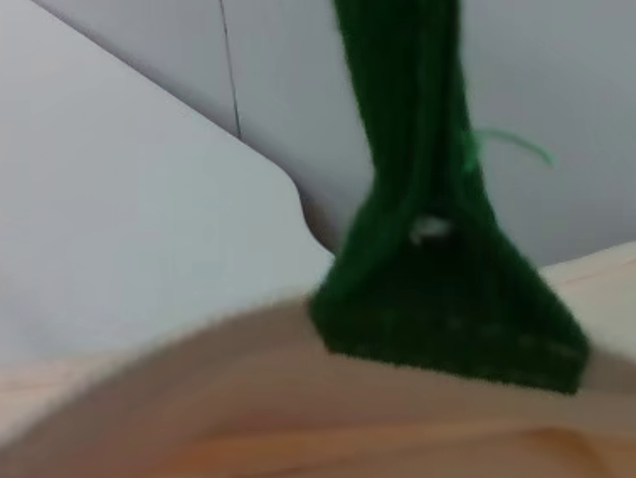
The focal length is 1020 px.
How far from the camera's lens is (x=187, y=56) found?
1.715ft

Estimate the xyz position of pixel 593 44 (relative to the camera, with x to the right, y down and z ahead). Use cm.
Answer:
(8.8, -6.2, 32.7)

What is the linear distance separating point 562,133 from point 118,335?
0.633ft

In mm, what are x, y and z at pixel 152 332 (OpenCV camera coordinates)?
(-67, 38, 416)

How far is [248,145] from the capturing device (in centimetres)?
51.7

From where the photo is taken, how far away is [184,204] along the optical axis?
47.7cm

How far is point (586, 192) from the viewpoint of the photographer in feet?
1.18

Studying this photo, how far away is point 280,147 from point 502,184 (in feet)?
0.44

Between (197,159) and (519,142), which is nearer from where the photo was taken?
(519,142)

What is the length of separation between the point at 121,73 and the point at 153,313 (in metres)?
0.19

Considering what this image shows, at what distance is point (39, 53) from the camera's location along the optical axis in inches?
23.08

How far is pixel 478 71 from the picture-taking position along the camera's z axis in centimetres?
37.4

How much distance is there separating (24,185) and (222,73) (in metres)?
0.11

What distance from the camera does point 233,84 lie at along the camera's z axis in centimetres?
50.0

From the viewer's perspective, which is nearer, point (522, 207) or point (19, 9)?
point (522, 207)

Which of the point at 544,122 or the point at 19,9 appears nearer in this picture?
the point at 544,122

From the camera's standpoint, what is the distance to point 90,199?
0.48 metres

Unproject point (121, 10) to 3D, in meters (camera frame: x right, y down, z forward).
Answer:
(-0.103, -0.120, 0.553)

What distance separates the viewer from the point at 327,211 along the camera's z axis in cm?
48.7

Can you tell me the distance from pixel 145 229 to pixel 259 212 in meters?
0.05

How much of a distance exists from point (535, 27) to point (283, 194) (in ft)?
0.56
